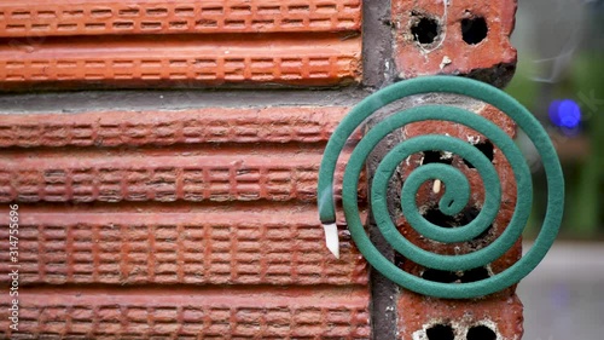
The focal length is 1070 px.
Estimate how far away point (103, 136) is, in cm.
54.7
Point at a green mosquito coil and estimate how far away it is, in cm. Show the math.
Pixel: (451, 183)
Edges: (330, 139), (557, 231)
Size in the image = √((557 − 330)² + (231 − 139)²) = 245 px
Actual size ≈ 11.7 cm
Depth = focal length × actual size ÷ size in the image = 1070 × 11.7 ÷ 245 = 51.1 cm
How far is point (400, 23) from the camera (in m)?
0.535
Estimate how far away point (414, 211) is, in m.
0.514
